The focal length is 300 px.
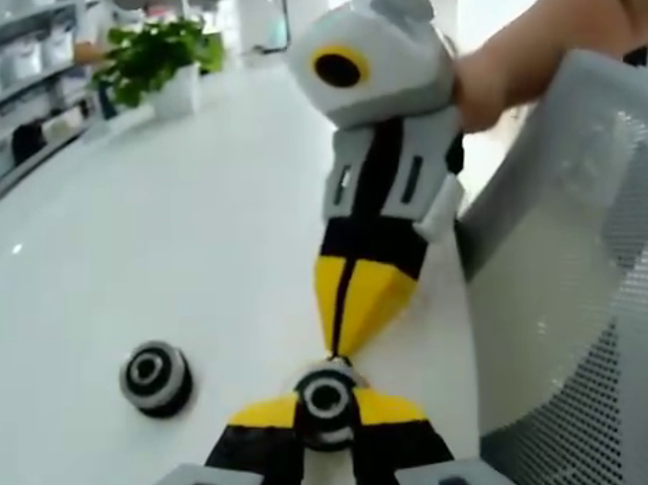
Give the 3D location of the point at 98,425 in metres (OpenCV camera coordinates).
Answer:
(-0.133, 0.106, 0.113)

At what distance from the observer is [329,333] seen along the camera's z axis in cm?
14.4

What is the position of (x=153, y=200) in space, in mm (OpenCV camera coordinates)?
(-200, -52, 308)

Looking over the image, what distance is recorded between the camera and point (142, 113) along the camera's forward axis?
33.50 inches

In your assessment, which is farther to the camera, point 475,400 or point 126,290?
point 126,290

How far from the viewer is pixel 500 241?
0.21 m

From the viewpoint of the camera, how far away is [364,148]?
15.4 cm

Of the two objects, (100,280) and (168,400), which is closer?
(168,400)

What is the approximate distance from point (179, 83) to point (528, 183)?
0.76 meters

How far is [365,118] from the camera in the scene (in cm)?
14.6

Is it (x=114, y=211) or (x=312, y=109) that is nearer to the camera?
(x=114, y=211)

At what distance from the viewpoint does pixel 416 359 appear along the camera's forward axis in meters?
0.15

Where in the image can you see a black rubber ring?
[326,399]

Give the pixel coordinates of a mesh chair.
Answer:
(617,266)

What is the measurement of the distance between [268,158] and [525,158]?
0.29 m

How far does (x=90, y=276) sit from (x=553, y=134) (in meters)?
0.40

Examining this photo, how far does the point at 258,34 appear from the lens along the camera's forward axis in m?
3.81

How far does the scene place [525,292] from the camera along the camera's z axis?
0.17m

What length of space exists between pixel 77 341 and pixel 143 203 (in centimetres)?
19.3
